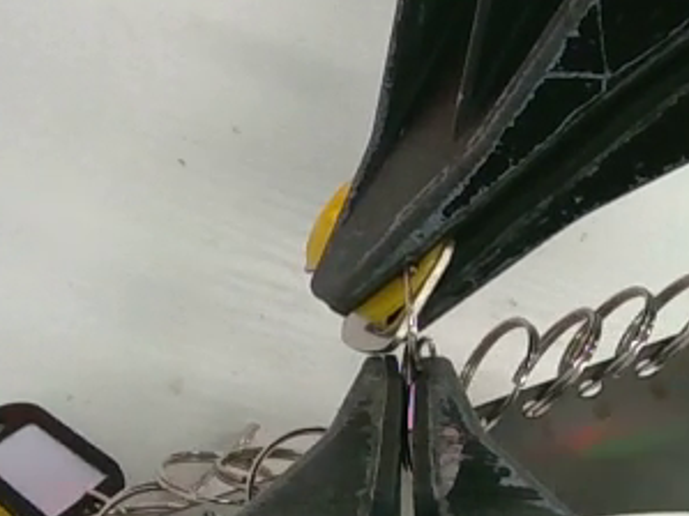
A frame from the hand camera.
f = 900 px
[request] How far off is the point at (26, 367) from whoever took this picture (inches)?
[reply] Somewhere near 8.9 in.
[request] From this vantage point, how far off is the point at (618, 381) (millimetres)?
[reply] Depth: 149 mm.
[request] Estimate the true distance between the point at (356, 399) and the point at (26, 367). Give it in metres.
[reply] Straight line: 0.131 m.
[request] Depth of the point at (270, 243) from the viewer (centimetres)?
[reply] That's 26.1 cm.
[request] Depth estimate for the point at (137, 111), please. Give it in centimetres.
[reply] It's roughly 27.2 cm from the lens.
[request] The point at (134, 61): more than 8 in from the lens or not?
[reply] Yes.
